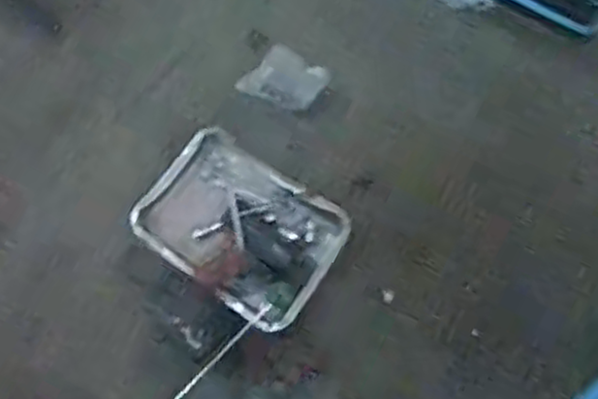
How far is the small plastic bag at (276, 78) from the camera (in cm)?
148.2
